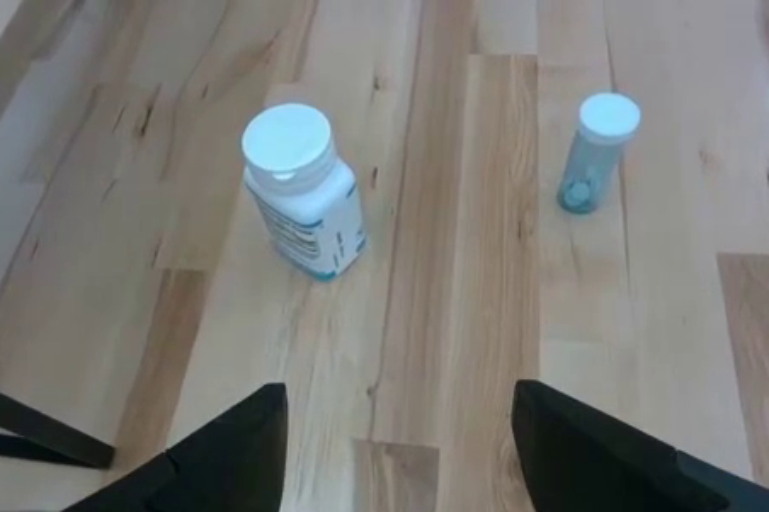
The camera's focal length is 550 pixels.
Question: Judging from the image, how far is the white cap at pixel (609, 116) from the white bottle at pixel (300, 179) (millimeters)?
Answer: Approximately 143 millimeters.

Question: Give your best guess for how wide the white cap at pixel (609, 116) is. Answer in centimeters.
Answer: Something like 2.5 centimeters.

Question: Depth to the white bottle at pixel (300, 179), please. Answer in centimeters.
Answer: Somewhere near 23.3 centimeters.

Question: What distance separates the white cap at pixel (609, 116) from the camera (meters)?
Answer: The white cap at pixel (609, 116) sits about 0.247 meters away.

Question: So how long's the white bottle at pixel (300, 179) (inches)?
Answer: It comes to about 3.5 inches.

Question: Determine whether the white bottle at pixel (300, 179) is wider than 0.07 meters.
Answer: No.

